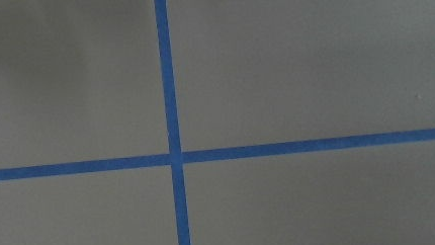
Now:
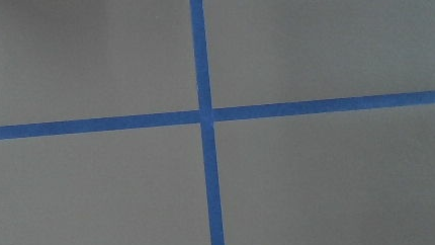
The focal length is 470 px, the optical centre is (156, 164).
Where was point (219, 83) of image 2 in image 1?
[187, 129]
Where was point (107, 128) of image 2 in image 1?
[87, 170]
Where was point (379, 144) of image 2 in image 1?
[335, 182]
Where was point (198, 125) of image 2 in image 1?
[169, 166]
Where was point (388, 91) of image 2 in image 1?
[342, 134]
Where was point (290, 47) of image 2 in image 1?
[251, 95]
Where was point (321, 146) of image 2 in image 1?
[281, 184]
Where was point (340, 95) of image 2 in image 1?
[297, 138]
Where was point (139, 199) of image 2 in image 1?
[115, 236]
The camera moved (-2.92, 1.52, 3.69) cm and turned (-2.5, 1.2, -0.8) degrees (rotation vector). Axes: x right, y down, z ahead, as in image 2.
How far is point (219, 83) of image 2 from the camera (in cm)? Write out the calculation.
Same point in image 1: (187, 129)
Lens distortion: small
Without the rotation = (187, 129) rotated by (2.5, -1.2, 0.8) degrees = (178, 109)
Shift in x = 178 - 219 = -41 px
Pixels from centre = 178 - 156 = 22 px
Depth = (focal length * move right - pixels from centre * move ahead) / shift = (470 * (-2.92) - 22 * 3.69) / (-41) = (-1372.4 - 81.18) / (-41) = -1453.58 / (-41) = 35.5 cm
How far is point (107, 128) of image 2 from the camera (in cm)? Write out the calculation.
Same point in image 1: (87, 170)
Lens distortion: small
Without the rotation = (87, 170) rotated by (2.5, -1.2, 0.8) degrees = (77, 148)
Shift in x = 77 - 107 = -30 px
Pixels from centre = 77 - 156 = -79 px
Depth = (focal length * move right - pixels from centre * move ahead) / shift = (470 * (-2.92) - (-79) * 3.69) / (-30) = (-1372.4 - (-291.51)) / (-30) = -1080.89 / (-30) = 36.0 cm
